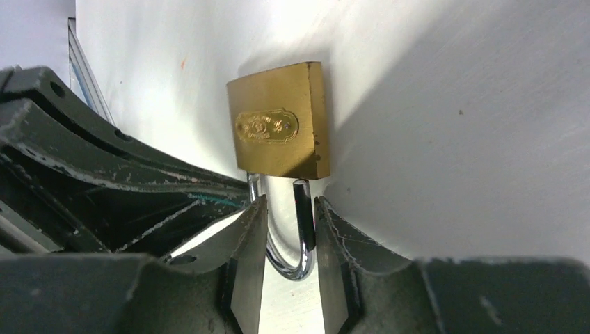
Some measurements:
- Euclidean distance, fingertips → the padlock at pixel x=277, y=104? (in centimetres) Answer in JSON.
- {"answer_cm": 4.8}
